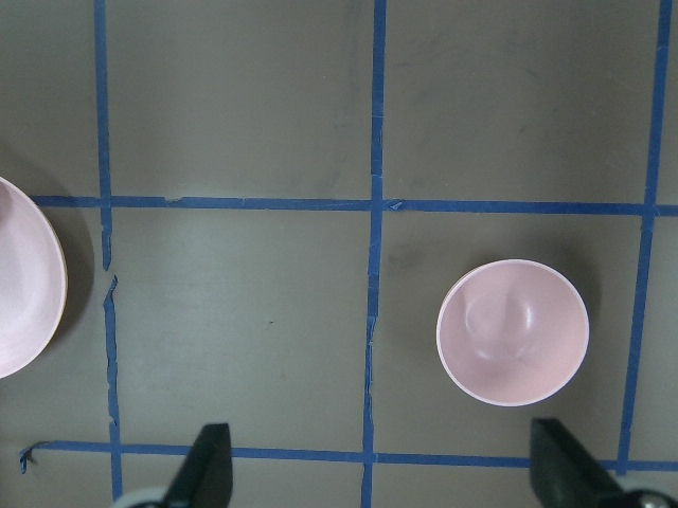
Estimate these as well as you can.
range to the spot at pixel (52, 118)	432 mm
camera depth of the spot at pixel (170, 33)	419 mm
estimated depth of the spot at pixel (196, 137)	430 mm
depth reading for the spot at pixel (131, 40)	421 mm
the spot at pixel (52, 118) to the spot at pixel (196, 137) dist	129 mm
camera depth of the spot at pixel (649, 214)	423 mm
